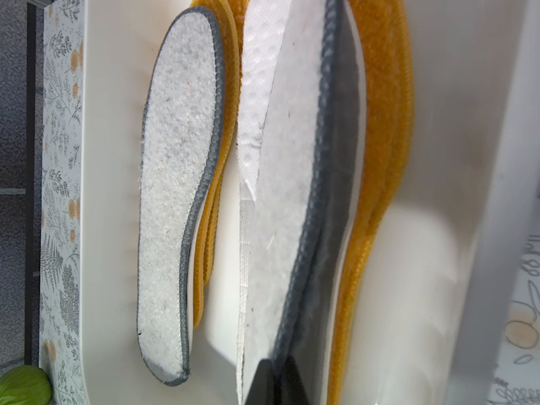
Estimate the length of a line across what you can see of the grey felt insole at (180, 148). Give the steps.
Actual span ≈ 26.1 cm
Endpoints: (160, 380), (193, 7)
Span in pixels = √((193 - 160)² + (380 - 7)²) = 374 px
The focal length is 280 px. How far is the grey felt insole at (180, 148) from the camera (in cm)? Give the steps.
Distance from the camera = focal length · actual span / span in pixels = 280 · 26.1 / 374 = 19.5 cm
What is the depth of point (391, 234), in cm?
14.2
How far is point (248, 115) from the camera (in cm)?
14.6
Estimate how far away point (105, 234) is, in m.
0.23
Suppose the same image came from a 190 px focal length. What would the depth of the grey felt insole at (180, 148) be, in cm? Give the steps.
Distance from the camera = focal length · actual span / span in pixels = 190 · 26.1 / 374 = 13.3 cm
